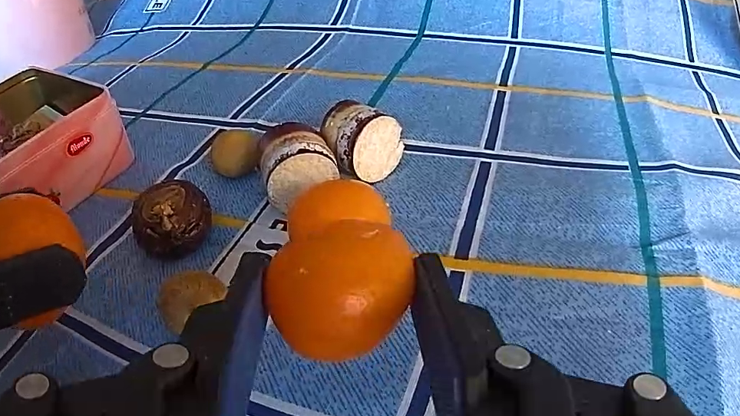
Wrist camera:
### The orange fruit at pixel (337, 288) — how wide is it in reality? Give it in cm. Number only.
3.5

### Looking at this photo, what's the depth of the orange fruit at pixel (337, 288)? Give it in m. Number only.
0.100

